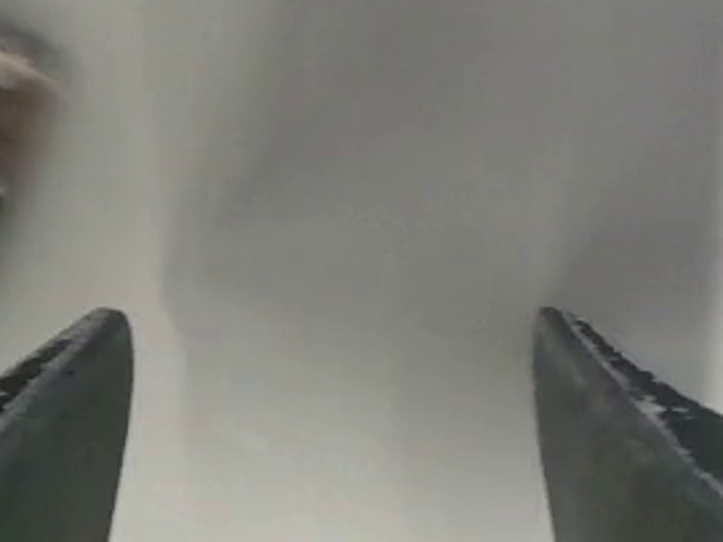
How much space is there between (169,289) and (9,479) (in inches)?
2.91

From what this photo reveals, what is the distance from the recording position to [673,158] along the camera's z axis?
0.143 m

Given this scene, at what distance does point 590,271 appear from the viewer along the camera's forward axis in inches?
5.93

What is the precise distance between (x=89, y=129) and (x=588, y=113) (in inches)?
2.97

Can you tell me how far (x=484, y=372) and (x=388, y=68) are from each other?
0.157ft

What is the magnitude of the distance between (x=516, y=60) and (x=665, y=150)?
24mm

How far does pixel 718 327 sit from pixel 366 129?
0.189 feet

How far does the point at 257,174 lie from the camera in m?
0.157

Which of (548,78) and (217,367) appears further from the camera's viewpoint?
(217,367)

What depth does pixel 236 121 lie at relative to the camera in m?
0.155

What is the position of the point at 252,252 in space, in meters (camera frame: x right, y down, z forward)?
(-0.017, -0.003, 0.162)

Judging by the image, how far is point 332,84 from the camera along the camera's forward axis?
0.150 m

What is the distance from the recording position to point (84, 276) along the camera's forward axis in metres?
0.170

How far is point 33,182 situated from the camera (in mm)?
166

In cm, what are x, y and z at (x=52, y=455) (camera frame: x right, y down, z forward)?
(-3.2, 1.9, 10.8)

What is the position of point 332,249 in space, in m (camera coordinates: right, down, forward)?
(-0.004, -0.003, 0.158)

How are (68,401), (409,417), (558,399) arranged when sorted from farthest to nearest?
(409,417)
(558,399)
(68,401)

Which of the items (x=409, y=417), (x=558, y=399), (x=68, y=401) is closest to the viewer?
(x=68, y=401)

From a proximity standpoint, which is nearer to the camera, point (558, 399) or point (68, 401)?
point (68, 401)

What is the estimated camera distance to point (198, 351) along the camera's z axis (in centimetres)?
17.0

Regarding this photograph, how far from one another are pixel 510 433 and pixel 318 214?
0.146 ft

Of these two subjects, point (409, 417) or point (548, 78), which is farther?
point (409, 417)

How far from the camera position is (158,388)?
0.570 feet
